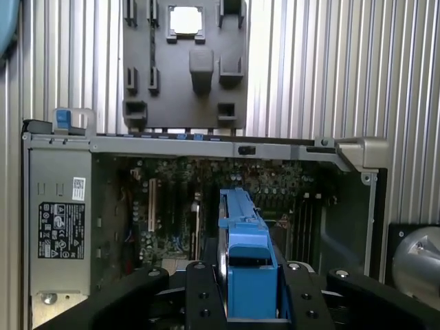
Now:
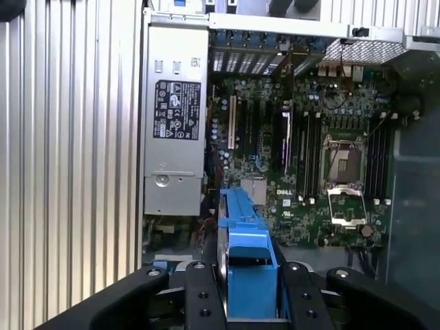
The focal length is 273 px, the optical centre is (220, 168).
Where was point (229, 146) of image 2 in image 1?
[150, 229]
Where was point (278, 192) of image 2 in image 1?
hidden
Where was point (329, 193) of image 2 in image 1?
hidden
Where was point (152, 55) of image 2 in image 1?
[34, 178]
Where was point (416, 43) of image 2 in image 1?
[310, 154]
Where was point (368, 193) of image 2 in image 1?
hidden
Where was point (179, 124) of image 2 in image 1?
[64, 244]
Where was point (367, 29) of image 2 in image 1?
[253, 147]
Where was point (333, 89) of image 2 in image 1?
[257, 168]
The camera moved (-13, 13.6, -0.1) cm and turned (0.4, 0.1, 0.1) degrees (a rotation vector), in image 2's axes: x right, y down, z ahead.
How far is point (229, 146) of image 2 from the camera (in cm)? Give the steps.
In image 1: (150, 229)
Lens distortion: small
With the camera's turn undone = (150, 229) rotated by (-0.4, -0.1, -0.1) degrees = (149, 231)
Disparity in y = 231 - 146 = 85 px
Pixels from centre = 231 - 168 = 63 px
Depth = (focal length * move down - pixels from centre * move ahead) / disparity = (273 * 13.6 - 63 * (-0.1)) / 85 = (3712.8 - (-6.3)) / 85 = 3719.1 / 85 = 43.8 cm
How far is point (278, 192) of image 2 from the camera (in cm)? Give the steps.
In image 1: hidden, so can't triangulate
Estimated depth: about 45.9 cm
